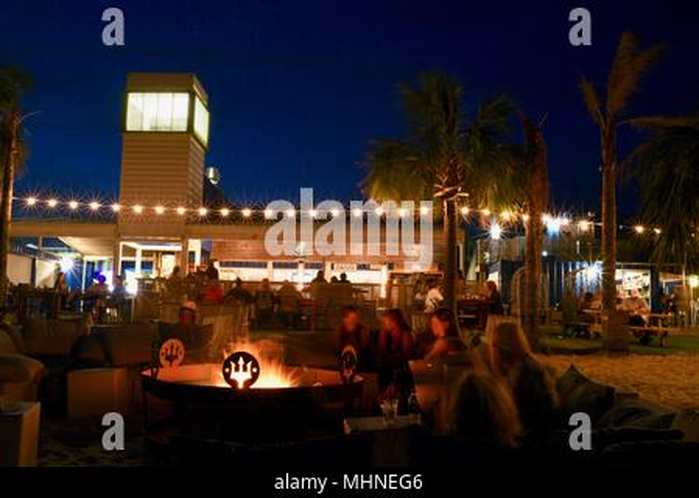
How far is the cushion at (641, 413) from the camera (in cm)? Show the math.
Endpoints: (604, 414), (675, 416)
Real size ≈ 36.5 cm
Size in pixels = sqrt((675 - 604)^2 + (416 - 414)^2) = 71 px
Focal length ≈ 650 px
Distance = focal length * real size / size in pixels = 650 * 36.5 / 71 = 334.2 cm
